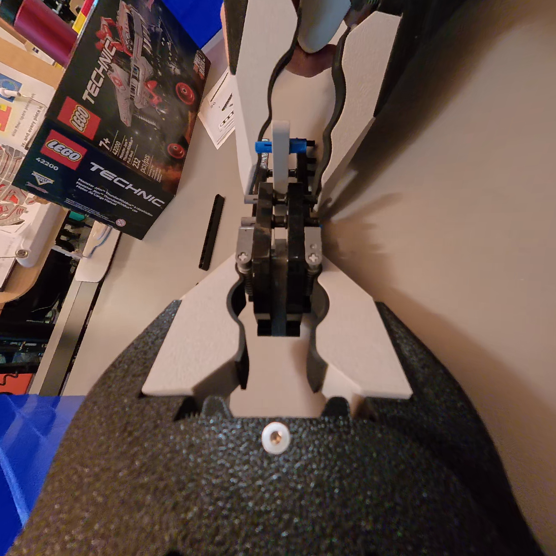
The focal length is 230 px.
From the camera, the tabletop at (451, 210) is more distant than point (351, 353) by 59 millimetres.
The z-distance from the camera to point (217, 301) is 94 millimetres.
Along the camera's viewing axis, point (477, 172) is 129 millimetres out.
